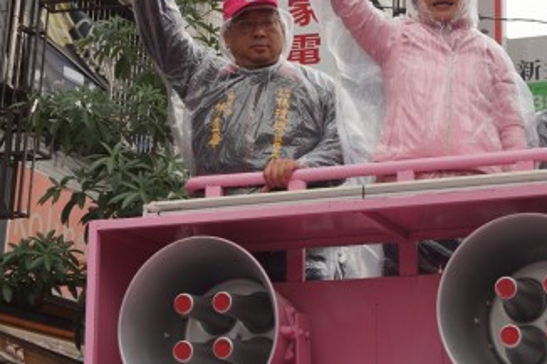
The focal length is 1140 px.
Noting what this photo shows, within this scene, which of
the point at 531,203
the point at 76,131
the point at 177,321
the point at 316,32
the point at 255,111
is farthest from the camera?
the point at 316,32

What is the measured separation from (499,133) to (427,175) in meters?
0.47

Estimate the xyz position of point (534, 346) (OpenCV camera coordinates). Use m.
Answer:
(0.80, 0.50, 3.47)

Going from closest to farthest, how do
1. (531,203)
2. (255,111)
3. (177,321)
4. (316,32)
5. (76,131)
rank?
1. (531,203)
2. (177,321)
3. (255,111)
4. (76,131)
5. (316,32)

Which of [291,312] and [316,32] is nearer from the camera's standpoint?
[291,312]

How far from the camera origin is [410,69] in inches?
176

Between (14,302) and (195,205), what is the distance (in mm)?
6309

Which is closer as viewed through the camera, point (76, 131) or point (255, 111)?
point (255, 111)

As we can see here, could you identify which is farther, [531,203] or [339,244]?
[339,244]

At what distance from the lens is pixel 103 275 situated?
3.89 m

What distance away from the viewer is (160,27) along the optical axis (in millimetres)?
4917

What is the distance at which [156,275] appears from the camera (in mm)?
3884

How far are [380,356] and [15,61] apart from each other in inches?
320

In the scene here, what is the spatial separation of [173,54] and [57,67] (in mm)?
7272

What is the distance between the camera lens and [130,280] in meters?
4.02

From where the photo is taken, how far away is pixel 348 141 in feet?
14.9

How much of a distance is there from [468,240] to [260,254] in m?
0.98

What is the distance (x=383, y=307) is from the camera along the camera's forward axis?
384 cm

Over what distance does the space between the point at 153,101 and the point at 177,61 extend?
7.99 ft

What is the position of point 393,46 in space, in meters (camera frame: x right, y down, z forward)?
(0.48, -0.55, 4.56)

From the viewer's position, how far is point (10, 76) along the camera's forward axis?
11217 mm

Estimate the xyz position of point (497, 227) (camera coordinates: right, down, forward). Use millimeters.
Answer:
(673, 137, 3404)

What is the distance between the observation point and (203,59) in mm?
4986
